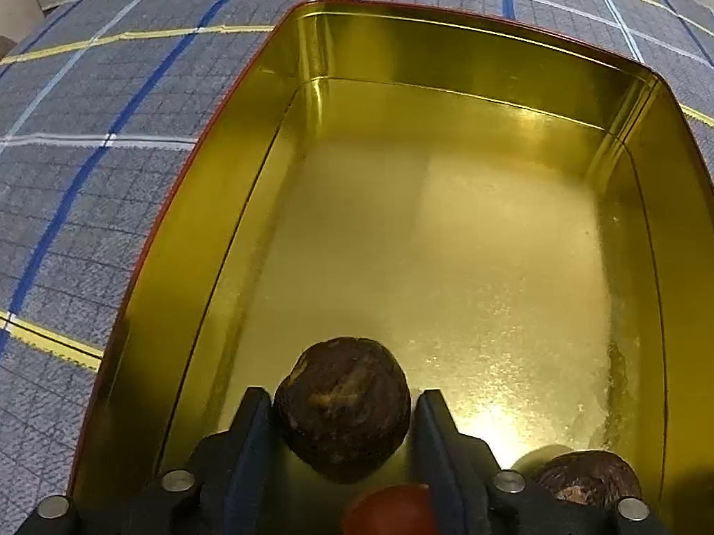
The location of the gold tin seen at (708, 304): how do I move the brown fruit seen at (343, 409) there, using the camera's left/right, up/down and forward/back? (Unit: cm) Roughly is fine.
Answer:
right 13 centimetres, up 3 centimetres and forward 0 centimetres
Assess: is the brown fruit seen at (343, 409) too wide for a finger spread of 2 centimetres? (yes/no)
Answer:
yes
